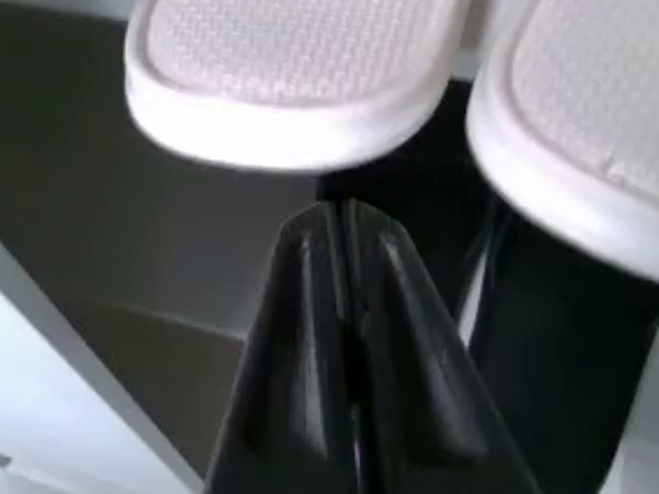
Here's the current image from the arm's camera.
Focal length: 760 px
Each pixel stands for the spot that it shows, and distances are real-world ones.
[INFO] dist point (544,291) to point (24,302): 25.2 cm
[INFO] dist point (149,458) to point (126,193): 15.8 cm
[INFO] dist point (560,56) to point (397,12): 3.6 cm
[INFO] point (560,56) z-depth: 16.0 cm
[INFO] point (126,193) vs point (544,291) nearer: point (544,291)
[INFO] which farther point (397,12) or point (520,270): point (520,270)
